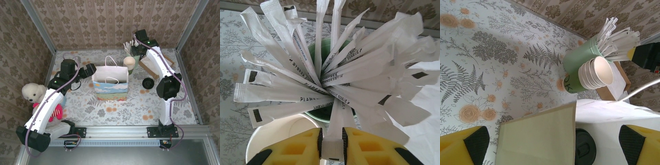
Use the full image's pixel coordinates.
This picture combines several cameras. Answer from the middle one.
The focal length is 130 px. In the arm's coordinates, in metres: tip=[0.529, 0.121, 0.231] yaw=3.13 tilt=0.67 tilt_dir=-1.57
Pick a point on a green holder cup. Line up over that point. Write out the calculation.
Green holder cup: pixel (312, 47)
Where the gripper would land: (332, 133)
Offset right in the picture ≈ -0.022 m
Offset up in the picture ≈ 0.095 m
Picture right, in the arm's axes = (cos(yaw), sin(yaw)) = (cos(3.13), sin(3.13)) = (-1.000, 0.012)
Picture up, in the arm's axes = (-sin(yaw), cos(yaw)) = (-0.012, -1.000)
Move = offset right × picture right + offset up × picture up = -0.022 × (-1.000, 0.012) + 0.095 × (-0.012, -1.000) = (0.021, -0.095) m
Goal = tip + move = (0.529, 0.121) + (0.021, -0.095) = (0.550, 0.026) m
Length of the move = √(0.021² + (-0.095)²) = 0.097 m
Lined up before the move (within 0.02 m)? 0.097 ≥ 0.02, so no
